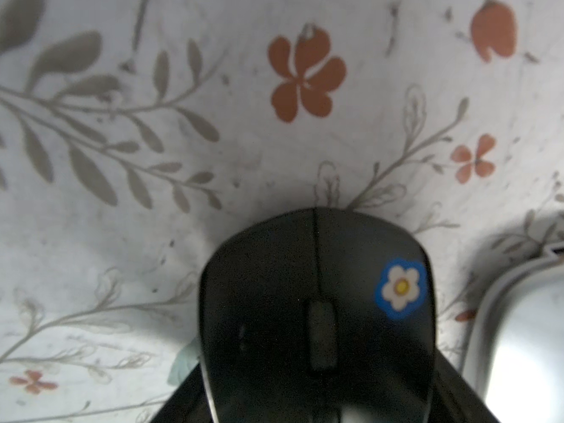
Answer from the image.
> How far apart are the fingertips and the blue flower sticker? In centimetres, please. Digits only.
4.7
